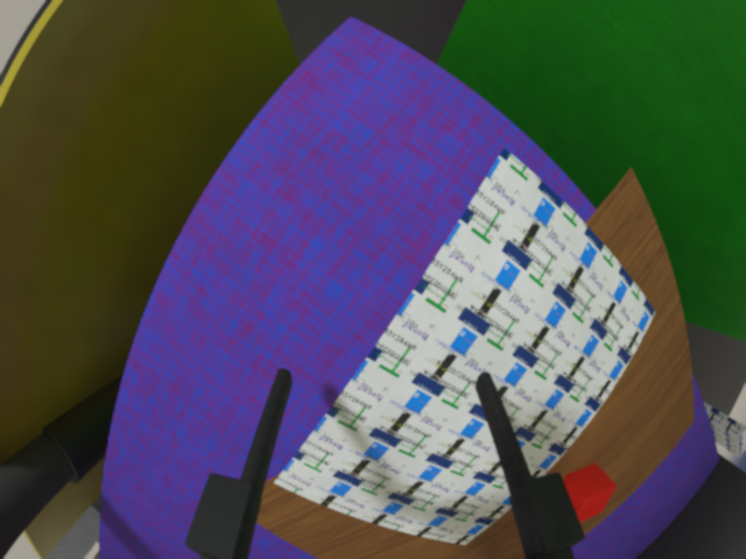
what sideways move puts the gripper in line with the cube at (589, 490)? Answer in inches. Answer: 7.6in to the right
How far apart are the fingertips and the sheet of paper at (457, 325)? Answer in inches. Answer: 2.4in
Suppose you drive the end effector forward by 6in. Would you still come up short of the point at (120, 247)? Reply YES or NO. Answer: NO
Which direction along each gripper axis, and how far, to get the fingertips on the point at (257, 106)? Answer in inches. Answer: 5.7in to the left; 6.7in up; 9.4in forward
